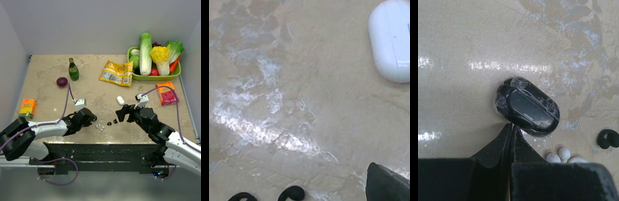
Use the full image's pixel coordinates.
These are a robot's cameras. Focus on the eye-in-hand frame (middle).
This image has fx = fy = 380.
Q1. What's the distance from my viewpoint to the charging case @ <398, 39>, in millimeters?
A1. 284

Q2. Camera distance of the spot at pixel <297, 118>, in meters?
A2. 0.307

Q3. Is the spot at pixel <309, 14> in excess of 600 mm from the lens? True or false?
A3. false

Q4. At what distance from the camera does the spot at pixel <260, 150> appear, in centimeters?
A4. 30.5

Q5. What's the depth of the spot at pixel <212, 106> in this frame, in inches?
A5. 13.1

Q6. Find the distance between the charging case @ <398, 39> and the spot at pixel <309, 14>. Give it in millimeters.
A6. 91

